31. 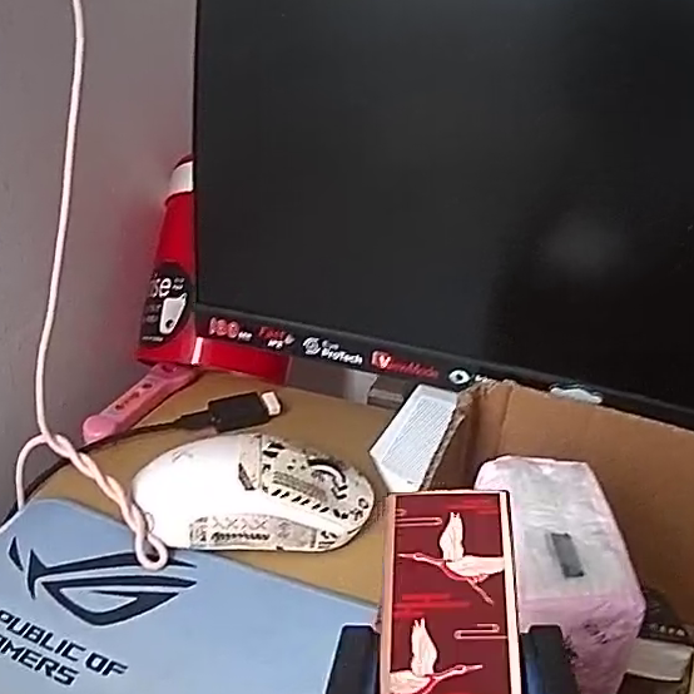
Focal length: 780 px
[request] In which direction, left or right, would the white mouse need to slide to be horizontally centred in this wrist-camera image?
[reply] right
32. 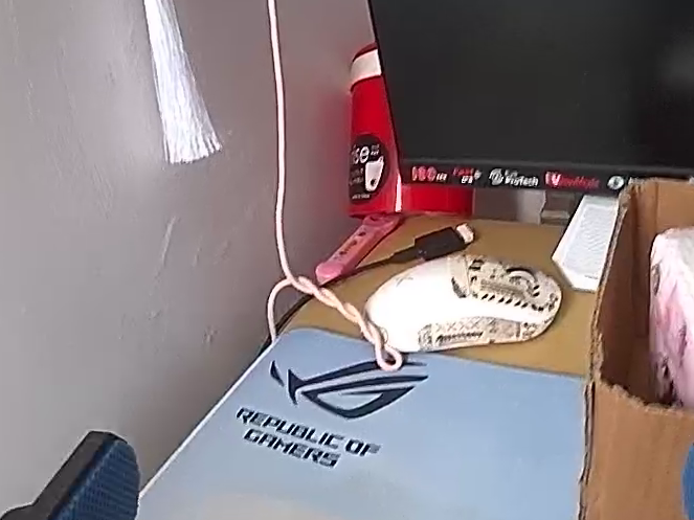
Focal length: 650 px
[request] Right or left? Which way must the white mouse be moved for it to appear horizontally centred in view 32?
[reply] left
